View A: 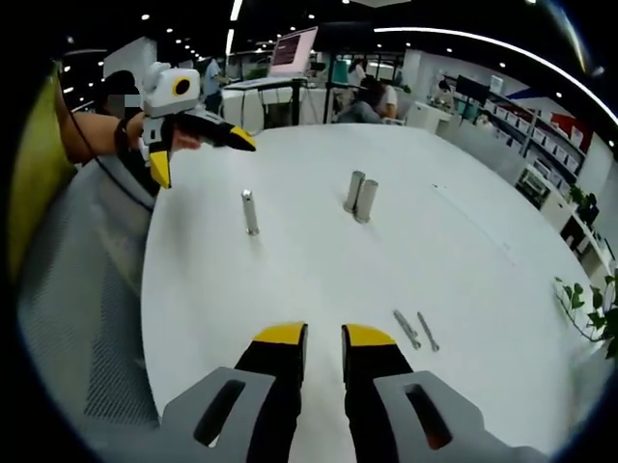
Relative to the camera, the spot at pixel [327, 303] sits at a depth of 0.206 m.
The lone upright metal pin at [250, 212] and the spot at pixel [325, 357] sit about 0.184 m from each other.
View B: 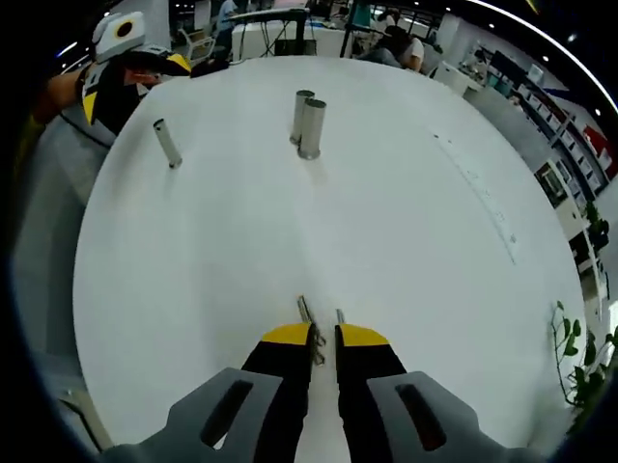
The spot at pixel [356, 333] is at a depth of 0.097 m.
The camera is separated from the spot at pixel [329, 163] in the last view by 0.213 m.
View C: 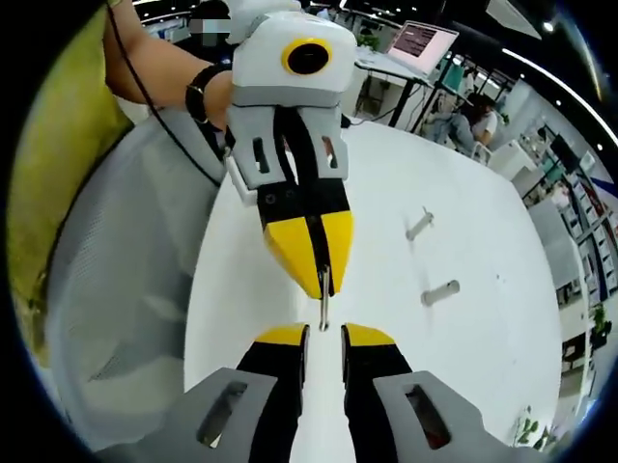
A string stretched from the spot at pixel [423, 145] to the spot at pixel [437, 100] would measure 1.915 m.
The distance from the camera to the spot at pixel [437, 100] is 1.618 m.
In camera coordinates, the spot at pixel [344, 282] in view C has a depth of 0.265 m.
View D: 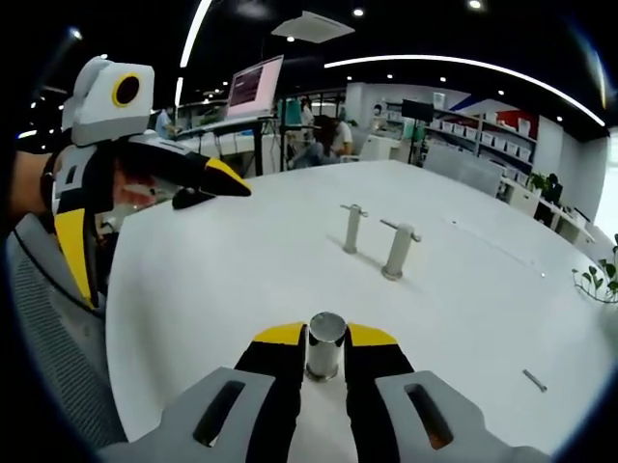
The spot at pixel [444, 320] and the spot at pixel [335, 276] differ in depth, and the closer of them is the spot at pixel [444, 320].
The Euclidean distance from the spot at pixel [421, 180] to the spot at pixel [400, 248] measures 0.595 m.
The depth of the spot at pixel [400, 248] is 0.205 m.
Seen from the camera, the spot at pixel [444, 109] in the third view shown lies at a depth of 1.604 m.
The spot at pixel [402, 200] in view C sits 0.372 m from the camera.
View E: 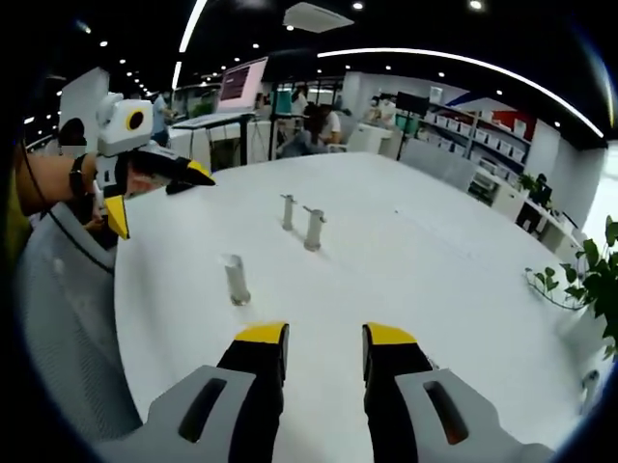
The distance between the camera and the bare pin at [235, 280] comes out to 0.203 m.
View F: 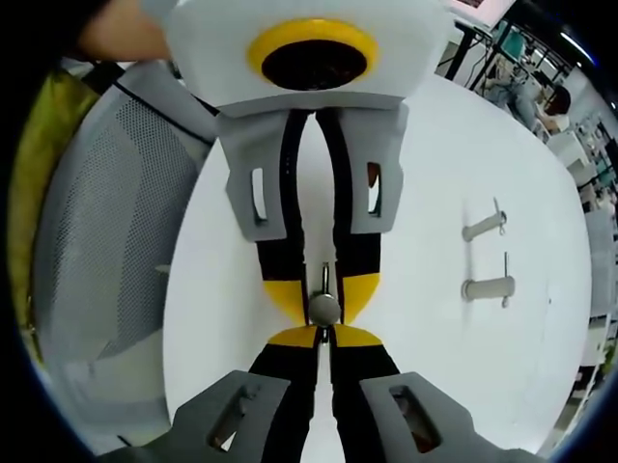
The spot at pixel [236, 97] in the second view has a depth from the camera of 0.272 m.
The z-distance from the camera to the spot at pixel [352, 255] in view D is 0.261 m.
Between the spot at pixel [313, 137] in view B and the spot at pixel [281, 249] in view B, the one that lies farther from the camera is the spot at pixel [313, 137] in view B.
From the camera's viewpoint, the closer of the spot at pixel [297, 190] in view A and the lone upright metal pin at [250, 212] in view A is the lone upright metal pin at [250, 212] in view A.
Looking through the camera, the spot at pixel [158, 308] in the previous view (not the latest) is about 0.189 m away.
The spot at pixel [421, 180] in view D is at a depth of 0.674 m.
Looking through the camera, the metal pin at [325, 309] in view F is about 0.116 m away.
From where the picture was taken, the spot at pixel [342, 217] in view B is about 0.182 m away.
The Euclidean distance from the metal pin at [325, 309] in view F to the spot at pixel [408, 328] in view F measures 0.107 m.
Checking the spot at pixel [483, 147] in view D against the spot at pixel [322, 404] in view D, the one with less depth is the spot at pixel [322, 404] in view D.
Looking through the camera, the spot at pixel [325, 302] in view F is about 0.117 m away.
